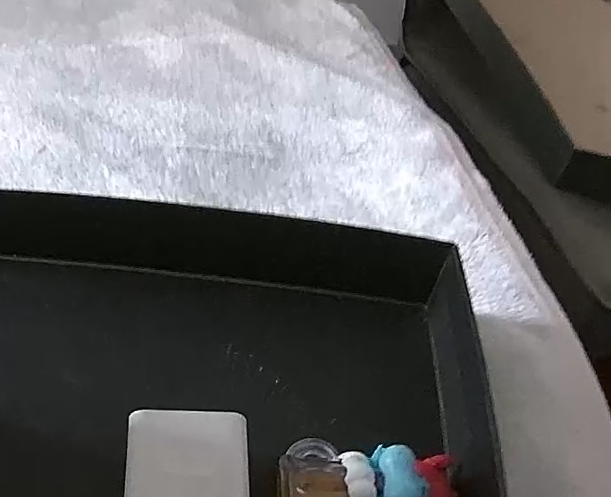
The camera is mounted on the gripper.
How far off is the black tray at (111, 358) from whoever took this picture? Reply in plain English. In this image, the depth of the black tray at (111, 358) is roughly 21.4 cm.
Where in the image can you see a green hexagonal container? No green hexagonal container in view, so I can't say.
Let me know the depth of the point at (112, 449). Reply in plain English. The z-distance from the camera to the point at (112, 449) is 18.7 cm.
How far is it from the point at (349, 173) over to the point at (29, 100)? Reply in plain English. The straight-line distance between the point at (349, 173) and the point at (29, 100) is 18.9 cm.
